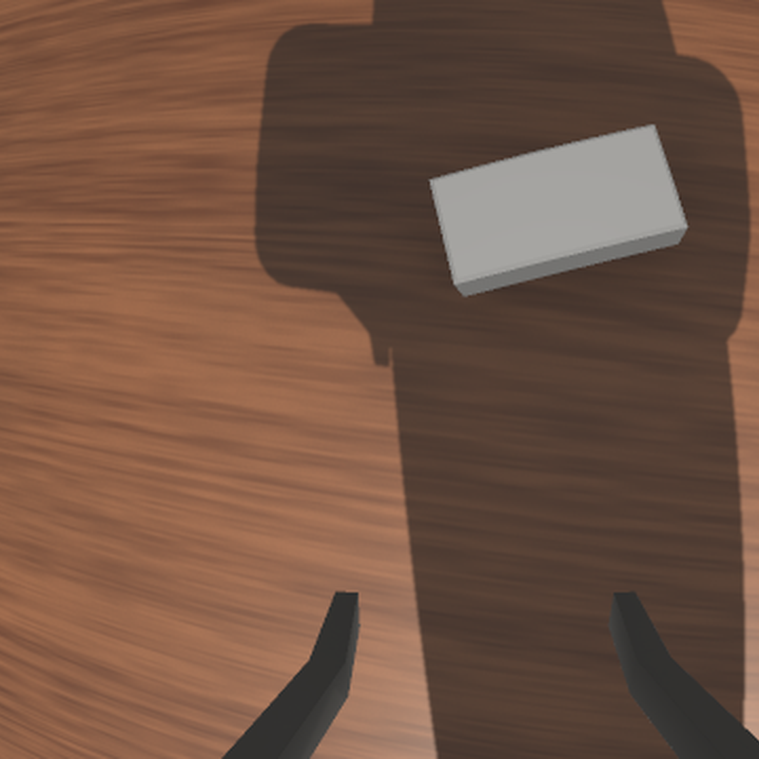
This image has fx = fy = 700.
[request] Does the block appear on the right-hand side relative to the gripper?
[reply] Yes
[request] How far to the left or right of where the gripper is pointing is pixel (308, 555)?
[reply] 54 millimetres to the left.
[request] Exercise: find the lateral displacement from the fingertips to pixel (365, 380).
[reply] About 34 millimetres to the left.
